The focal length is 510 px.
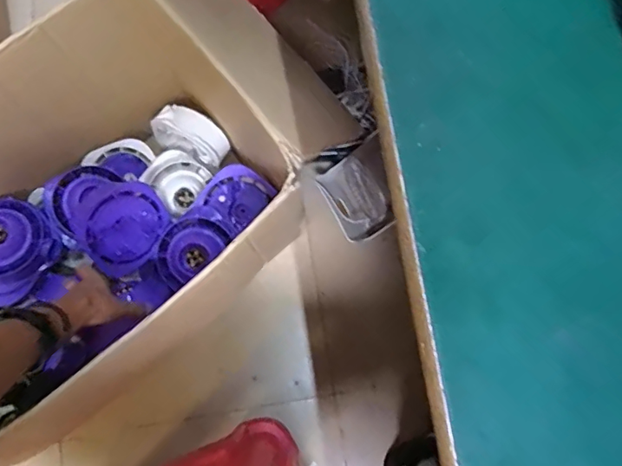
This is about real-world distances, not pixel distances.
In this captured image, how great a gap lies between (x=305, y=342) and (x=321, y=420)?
15.0 centimetres

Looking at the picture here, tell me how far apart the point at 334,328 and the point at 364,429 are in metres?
0.198

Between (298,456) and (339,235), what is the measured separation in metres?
0.425

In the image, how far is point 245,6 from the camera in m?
0.690

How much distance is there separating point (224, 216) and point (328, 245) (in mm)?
223

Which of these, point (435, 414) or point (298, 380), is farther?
point (298, 380)

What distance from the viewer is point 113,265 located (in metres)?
0.834

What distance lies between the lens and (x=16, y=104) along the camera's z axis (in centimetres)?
70.5

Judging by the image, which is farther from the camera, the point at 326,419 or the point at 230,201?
the point at 326,419

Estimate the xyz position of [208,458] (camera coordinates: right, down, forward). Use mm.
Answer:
(-167, 368, 827)

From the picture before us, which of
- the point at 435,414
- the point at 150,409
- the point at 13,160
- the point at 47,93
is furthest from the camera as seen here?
the point at 150,409

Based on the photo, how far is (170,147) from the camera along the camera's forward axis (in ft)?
3.146

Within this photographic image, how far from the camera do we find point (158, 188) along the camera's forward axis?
2.918ft

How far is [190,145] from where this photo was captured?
0.970m

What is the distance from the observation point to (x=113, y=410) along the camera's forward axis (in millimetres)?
906

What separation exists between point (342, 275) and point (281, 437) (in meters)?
0.320

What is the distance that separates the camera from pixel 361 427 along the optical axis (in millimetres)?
971

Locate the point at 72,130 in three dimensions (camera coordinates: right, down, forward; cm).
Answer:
(-39.4, -17.0, 83.8)

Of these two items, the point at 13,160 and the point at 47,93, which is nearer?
the point at 47,93

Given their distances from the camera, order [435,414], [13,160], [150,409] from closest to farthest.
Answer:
[435,414], [13,160], [150,409]

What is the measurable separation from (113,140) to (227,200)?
252mm

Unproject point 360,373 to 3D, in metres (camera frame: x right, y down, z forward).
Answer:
(0.094, 0.268, 0.965)

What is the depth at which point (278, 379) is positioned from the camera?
3.156 ft
